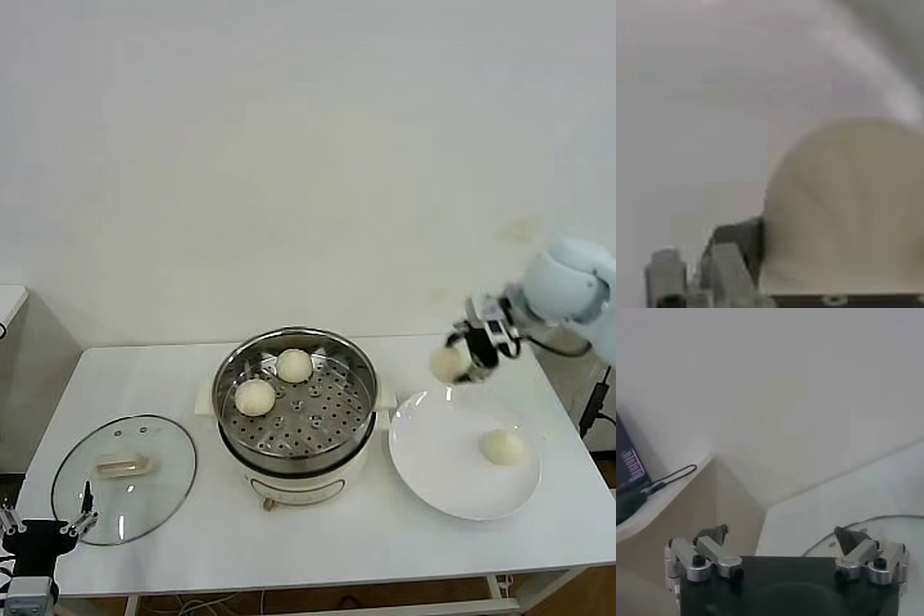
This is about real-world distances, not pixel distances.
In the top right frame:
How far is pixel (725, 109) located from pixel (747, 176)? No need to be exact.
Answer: My estimate is 4 centimetres.
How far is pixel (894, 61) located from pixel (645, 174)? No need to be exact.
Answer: My estimate is 16 centimetres.
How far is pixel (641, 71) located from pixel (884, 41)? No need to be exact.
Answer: My estimate is 16 centimetres.
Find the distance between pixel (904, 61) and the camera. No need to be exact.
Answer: Estimated at 44 centimetres.
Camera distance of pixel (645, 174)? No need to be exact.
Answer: I'd say 40 centimetres.
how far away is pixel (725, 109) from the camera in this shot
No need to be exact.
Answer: About 40 centimetres.
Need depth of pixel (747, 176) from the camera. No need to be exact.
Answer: About 41 centimetres from the camera.
